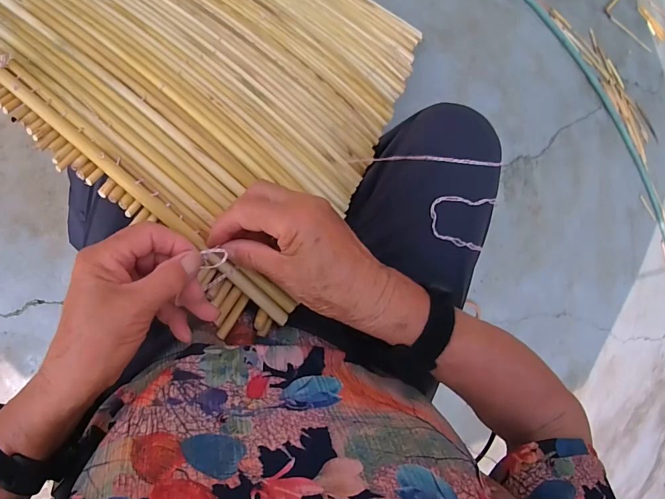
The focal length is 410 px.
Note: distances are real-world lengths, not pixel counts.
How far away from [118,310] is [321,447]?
0.451ft

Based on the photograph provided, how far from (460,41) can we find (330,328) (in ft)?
2.345

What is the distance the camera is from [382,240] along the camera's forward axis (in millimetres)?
356

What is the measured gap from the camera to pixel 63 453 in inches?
8.38

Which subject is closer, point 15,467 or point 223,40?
point 15,467

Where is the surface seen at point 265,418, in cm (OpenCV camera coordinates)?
(-3.7, 10.1, 23.0)

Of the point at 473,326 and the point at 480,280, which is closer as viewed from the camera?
the point at 473,326

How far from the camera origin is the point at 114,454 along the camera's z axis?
0.598 feet

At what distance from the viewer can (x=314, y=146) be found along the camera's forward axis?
0.401 metres

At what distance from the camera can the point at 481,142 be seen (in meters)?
0.354

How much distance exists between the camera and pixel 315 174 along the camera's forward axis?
39.0 centimetres

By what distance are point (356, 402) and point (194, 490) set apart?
12.7 cm

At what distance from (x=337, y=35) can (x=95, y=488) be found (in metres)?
0.578

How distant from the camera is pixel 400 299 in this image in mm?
274

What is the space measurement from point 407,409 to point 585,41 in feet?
3.510

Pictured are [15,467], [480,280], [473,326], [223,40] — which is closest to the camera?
[15,467]

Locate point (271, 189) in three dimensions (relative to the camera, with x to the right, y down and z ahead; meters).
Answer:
(-0.041, -0.042, 0.280)

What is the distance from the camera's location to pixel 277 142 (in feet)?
1.212

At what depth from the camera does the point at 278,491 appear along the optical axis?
0.179 meters

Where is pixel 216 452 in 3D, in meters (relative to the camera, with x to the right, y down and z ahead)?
(-0.058, 0.109, 0.194)

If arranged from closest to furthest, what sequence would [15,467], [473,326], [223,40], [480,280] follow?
[15,467] → [473,326] → [223,40] → [480,280]

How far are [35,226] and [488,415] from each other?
2.695 feet

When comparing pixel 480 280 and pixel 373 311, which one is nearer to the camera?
pixel 373 311
